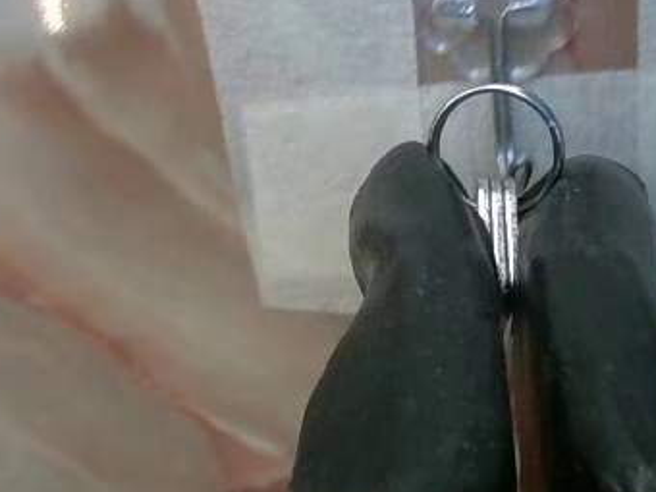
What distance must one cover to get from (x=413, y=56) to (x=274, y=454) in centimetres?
9.6

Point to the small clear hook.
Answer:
[487,29]

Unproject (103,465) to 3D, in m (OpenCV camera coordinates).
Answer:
(-0.050, 0.049, 0.193)

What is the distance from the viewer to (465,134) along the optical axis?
0.379ft

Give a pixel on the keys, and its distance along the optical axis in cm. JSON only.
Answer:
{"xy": [498, 218], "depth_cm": 11.2}

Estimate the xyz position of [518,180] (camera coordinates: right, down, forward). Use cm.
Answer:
(2.9, -1.0, 11.6)

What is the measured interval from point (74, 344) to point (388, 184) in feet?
0.301

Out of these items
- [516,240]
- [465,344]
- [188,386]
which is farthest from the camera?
[188,386]

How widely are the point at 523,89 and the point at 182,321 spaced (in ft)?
0.271

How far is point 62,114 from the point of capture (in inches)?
5.50

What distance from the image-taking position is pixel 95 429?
18.6 centimetres

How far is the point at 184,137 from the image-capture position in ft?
0.439

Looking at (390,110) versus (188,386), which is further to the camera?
(188,386)

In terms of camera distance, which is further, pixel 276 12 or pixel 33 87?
pixel 33 87

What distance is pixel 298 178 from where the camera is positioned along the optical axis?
130 mm

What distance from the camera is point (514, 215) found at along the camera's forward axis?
0.366 feet

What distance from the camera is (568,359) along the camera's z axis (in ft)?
0.217

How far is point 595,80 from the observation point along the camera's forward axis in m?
0.105

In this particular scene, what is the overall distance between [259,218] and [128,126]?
0.027 metres
